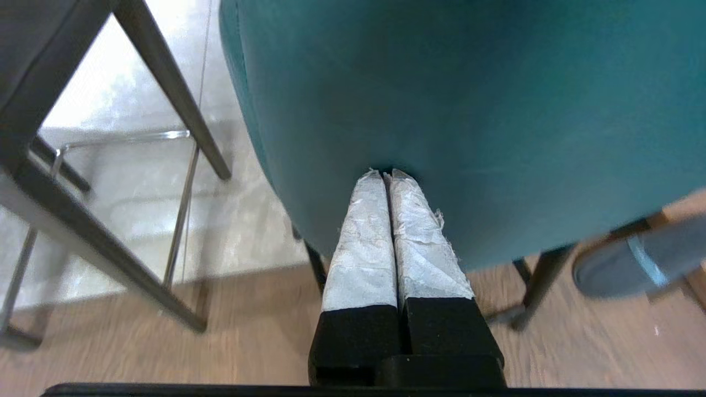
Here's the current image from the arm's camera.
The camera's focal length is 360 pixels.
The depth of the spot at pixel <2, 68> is 37.5 centimeters.
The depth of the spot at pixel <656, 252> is 75.5 centimeters.
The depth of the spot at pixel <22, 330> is 79.7 centimeters.
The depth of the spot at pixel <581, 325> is 81.2 centimeters.
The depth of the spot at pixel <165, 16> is 152.4 centimeters.
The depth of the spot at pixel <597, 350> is 78.1 centimeters.
